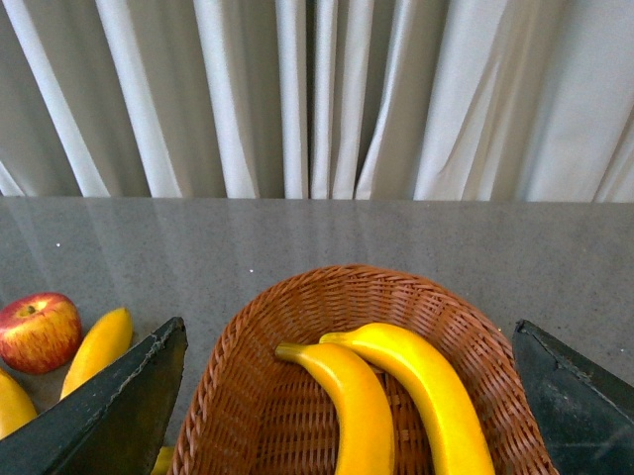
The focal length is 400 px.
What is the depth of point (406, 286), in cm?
37.6
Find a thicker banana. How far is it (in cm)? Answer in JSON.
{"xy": [106, 341], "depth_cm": 36.2}
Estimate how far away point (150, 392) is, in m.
0.08
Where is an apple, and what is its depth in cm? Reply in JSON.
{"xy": [41, 326], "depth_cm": 35.7}
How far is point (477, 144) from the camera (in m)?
0.58
